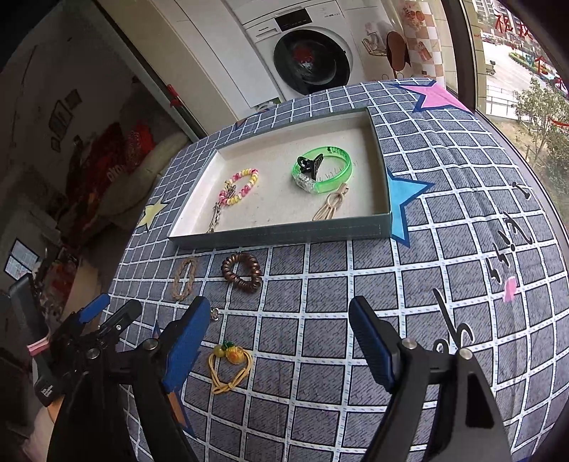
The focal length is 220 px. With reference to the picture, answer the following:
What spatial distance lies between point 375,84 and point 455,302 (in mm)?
465

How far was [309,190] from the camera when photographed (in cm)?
25.0

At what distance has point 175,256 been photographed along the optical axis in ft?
1.035

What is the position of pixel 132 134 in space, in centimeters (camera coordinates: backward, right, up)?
(-132.1, -117.8, 87.2)

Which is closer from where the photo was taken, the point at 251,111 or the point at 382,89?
the point at 382,89

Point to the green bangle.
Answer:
(323, 170)

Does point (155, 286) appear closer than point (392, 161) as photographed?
No

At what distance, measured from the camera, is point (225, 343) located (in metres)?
0.186

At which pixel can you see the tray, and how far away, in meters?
(284,233), 0.213 meters

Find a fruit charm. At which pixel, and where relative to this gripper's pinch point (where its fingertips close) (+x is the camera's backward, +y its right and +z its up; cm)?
(229,366), offset (-5.6, -4.9, -8.4)

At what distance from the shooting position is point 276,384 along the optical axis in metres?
0.159

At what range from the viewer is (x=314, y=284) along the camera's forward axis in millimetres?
195

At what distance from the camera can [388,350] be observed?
67 mm

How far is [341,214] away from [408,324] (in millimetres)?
127

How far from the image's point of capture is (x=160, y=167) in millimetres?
1079

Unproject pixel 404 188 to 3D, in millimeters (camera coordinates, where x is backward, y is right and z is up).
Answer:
(-204, 137, 59)

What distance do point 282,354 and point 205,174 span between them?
1.047ft

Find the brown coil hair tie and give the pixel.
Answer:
(243,272)

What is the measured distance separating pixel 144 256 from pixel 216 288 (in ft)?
0.752

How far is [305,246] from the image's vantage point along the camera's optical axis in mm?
222

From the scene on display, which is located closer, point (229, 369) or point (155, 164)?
point (229, 369)
